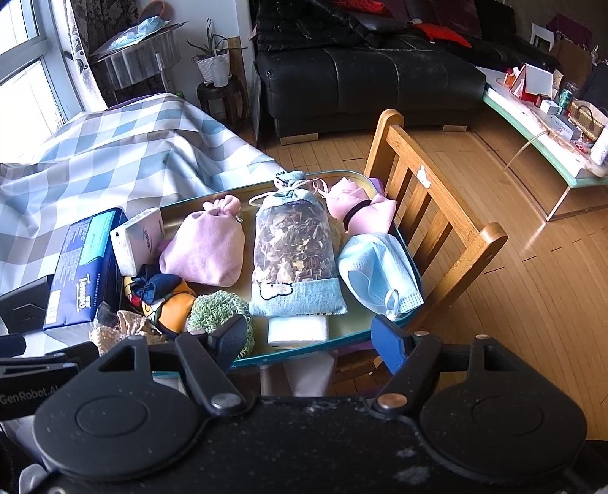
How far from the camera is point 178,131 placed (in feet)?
1.583

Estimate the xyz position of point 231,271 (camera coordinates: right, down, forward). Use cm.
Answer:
(-7.6, 2.0, 26.3)

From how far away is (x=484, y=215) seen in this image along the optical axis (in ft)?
2.793

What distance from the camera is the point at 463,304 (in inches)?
26.29

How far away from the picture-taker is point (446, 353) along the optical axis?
0.266 ft

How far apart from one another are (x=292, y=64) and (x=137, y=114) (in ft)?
1.770

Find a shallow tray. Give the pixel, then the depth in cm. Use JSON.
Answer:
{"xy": [355, 323], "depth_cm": 22.8}

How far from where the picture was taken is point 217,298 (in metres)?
0.226

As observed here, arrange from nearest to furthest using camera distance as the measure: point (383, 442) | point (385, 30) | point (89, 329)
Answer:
point (383, 442) < point (89, 329) < point (385, 30)

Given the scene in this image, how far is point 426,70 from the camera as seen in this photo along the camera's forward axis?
881mm

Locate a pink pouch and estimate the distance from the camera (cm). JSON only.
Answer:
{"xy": [205, 251], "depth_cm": 25.7}

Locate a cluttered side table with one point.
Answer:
[547, 125]

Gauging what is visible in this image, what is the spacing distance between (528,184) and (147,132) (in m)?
1.374

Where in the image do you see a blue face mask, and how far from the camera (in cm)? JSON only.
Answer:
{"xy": [380, 274], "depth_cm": 22.4}

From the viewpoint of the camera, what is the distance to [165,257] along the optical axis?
265mm

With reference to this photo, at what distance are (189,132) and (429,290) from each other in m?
0.684

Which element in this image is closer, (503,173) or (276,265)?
(276,265)

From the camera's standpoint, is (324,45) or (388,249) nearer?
(388,249)

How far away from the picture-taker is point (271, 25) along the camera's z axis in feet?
2.809

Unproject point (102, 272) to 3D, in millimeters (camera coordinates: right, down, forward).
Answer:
(-214, 22, 232)

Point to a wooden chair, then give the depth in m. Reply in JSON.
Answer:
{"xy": [447, 200], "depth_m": 0.258}

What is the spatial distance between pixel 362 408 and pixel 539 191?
1357 mm

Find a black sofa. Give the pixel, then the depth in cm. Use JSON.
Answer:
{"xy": [361, 76], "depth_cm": 86.3}
